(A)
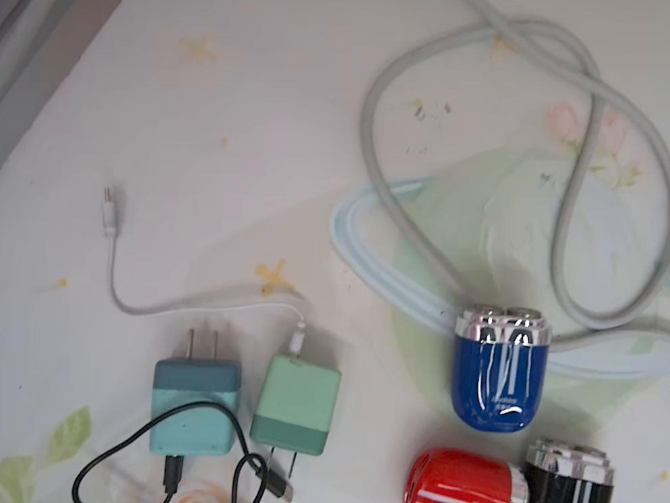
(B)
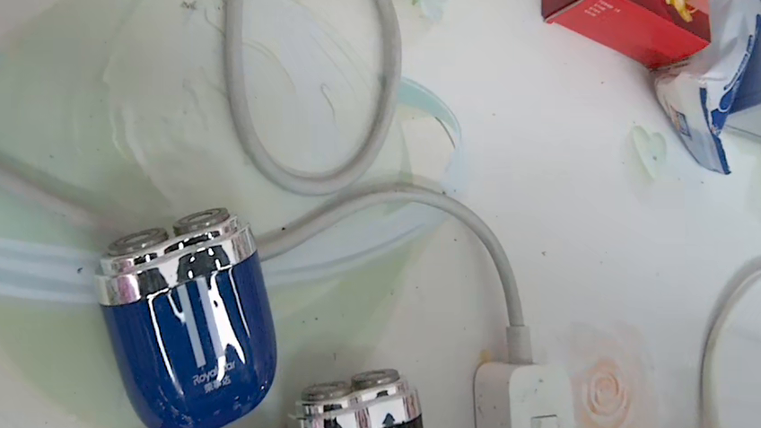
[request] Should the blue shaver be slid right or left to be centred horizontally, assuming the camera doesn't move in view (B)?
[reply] right
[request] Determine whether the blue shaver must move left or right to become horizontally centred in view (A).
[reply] left
